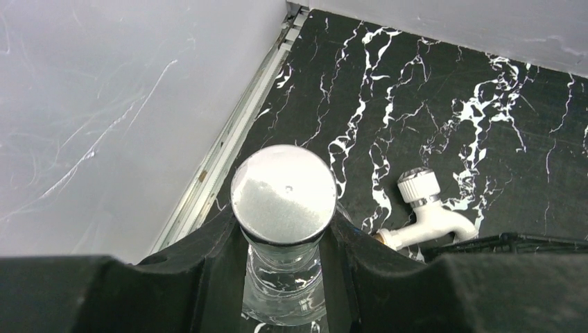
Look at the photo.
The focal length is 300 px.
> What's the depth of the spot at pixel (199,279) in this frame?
It's roughly 6.3 centimetres from the lens.
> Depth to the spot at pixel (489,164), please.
Depth: 33.4 centimetres.
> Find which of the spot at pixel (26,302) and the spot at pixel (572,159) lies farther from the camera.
The spot at pixel (572,159) is further away.
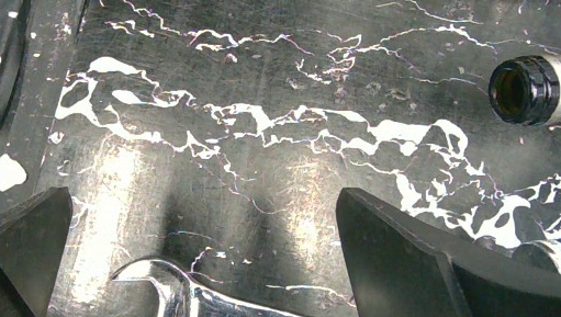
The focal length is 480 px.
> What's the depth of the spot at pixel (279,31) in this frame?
It's roughly 25.9 centimetres from the lens.
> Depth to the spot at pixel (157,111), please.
Depth: 24.6 centimetres.
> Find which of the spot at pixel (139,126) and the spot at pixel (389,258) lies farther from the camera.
The spot at pixel (139,126) is further away.
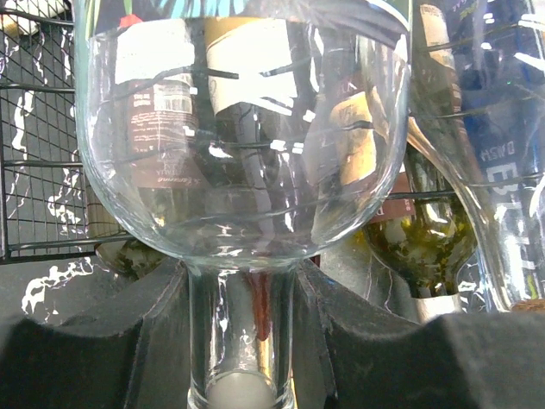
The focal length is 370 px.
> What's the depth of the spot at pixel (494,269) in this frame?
It's roughly 15.8 centimetres from the lens.
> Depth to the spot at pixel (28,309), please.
Depth: 28.2 centimetres.
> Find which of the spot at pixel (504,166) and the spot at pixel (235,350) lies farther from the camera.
The spot at pixel (504,166) is further away.
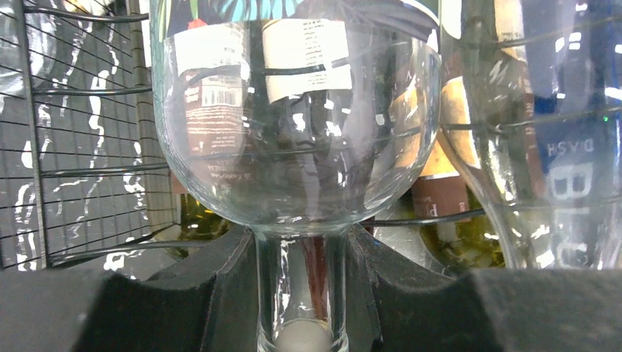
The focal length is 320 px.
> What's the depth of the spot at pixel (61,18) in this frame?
It's roughly 28.0 centimetres from the lens.
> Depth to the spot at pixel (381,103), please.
Depth: 8.4 centimetres.
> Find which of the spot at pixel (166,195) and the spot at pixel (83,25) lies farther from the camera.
The spot at pixel (83,25) is further away.
